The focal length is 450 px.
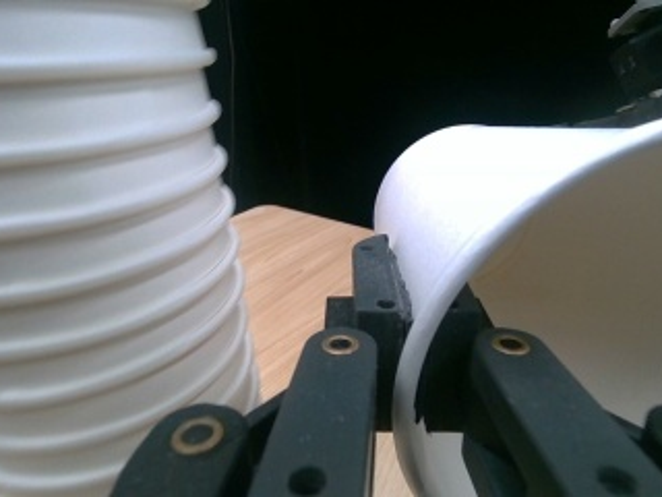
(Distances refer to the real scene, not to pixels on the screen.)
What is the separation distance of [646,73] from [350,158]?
119.0cm

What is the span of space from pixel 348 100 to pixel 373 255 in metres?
1.30

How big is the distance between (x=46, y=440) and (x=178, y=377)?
0.03m

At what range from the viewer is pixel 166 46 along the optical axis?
0.10 metres

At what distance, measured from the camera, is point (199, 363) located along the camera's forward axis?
126mm

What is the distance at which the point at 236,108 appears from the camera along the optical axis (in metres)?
1.42

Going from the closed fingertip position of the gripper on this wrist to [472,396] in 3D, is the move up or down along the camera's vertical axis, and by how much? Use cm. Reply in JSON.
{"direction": "down", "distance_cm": 1.8}

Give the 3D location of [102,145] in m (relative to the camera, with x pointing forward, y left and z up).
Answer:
(0.091, 0.045, 0.020)

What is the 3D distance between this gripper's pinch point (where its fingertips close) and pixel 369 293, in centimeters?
2.8

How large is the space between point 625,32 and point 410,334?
27.4 centimetres

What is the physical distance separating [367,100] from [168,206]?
1.26m

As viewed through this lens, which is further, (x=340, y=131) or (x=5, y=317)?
(x=340, y=131)

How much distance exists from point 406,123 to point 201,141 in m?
1.18

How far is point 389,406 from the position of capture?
8.0 cm

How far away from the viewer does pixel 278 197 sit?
5.288 ft

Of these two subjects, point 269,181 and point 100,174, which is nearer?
point 100,174

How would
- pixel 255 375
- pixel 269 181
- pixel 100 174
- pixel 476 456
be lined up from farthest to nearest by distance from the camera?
pixel 269 181, pixel 255 375, pixel 100 174, pixel 476 456

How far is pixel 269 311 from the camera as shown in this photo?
0.41 m

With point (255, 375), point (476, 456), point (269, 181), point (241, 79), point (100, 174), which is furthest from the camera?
point (269, 181)

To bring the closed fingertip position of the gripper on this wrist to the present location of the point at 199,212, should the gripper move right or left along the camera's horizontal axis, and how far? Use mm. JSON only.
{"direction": "left", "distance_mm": 48}

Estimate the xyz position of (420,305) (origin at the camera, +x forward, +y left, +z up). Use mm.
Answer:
(78, -16, -10)

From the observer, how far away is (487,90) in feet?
3.35

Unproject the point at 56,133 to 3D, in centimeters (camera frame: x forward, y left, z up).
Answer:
(8.7, 5.2, 2.2)

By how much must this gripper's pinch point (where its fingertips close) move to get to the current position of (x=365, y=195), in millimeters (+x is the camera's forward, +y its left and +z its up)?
(1310, -95, 175)

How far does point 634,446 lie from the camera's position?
0.05 metres

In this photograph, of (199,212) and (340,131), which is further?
(340,131)

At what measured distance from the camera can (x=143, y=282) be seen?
0.353 ft
